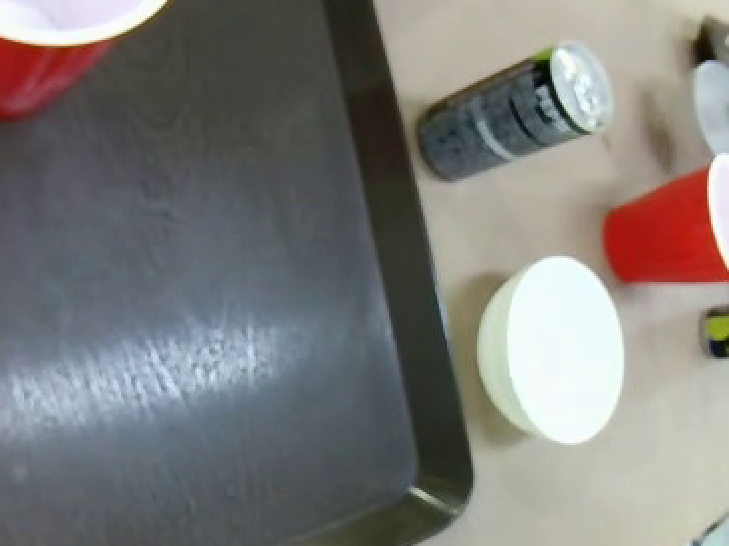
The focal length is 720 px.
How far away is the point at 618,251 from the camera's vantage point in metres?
0.505

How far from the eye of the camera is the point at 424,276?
392 mm

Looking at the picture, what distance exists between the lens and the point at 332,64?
407 millimetres

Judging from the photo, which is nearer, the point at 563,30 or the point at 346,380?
the point at 346,380

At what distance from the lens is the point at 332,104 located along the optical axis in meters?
0.403

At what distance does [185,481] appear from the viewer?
32.0cm

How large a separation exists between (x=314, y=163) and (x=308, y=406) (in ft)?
0.429

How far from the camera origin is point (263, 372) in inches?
13.95

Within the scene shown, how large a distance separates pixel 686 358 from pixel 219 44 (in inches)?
17.16

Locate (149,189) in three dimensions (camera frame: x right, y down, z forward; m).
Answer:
(-0.102, -0.041, 0.333)

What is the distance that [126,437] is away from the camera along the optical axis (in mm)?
307

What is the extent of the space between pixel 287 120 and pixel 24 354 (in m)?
0.185

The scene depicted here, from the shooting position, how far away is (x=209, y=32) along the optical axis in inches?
14.38

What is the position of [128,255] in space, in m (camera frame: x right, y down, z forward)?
(-0.109, -0.010, 0.321)

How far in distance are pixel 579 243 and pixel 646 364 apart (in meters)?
0.112

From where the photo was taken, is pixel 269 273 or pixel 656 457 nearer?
pixel 269 273

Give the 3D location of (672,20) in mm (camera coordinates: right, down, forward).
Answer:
(310, -262, 659)

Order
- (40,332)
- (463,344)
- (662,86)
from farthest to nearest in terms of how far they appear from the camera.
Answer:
(662,86) > (463,344) > (40,332)

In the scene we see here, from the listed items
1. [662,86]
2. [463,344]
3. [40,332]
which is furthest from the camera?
[662,86]

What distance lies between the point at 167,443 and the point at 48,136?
0.504 ft

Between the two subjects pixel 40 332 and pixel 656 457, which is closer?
pixel 40 332

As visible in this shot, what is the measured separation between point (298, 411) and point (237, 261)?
83 mm

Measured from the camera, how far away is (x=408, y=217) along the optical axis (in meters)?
0.394
